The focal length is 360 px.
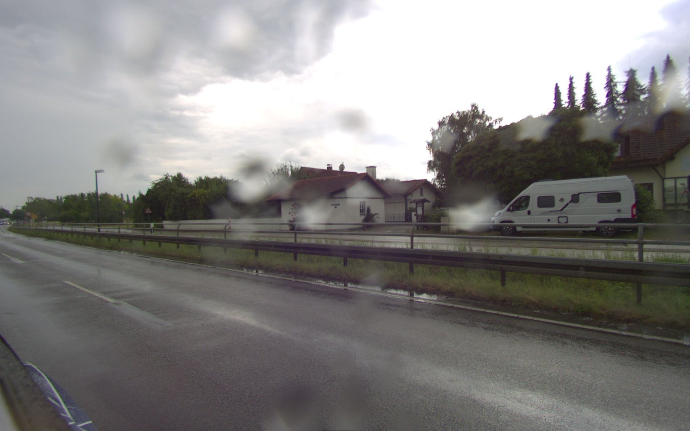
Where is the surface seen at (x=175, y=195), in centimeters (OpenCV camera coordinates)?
(-1807, -196, 3947)

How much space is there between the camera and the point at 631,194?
1484cm

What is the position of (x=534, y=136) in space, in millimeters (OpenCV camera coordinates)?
(10808, -4179, 19872)

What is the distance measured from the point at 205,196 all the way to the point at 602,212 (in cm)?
3380

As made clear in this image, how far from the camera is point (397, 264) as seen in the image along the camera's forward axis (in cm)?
944

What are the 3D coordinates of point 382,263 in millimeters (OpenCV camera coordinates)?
(1178, 1302, 9725)

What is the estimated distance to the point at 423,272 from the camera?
8.55 meters

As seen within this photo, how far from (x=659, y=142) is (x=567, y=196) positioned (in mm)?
15685

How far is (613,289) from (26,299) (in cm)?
1082

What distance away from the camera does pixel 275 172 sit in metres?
38.8

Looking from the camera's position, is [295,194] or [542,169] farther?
[295,194]

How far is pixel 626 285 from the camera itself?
6.42 m

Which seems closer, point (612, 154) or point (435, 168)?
point (612, 154)

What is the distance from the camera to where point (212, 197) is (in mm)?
35322

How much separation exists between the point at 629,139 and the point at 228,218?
33919mm

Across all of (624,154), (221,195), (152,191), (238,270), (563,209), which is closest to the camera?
(238,270)

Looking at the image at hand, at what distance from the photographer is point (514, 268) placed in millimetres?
6322

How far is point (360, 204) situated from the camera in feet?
103

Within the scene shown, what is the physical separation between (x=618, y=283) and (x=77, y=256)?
62.1 feet

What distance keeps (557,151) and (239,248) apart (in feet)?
55.4

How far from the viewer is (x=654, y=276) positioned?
507 cm

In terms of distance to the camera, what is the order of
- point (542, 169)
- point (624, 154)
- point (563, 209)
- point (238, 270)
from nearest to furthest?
1. point (238, 270)
2. point (563, 209)
3. point (542, 169)
4. point (624, 154)

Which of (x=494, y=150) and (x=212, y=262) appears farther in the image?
(x=494, y=150)
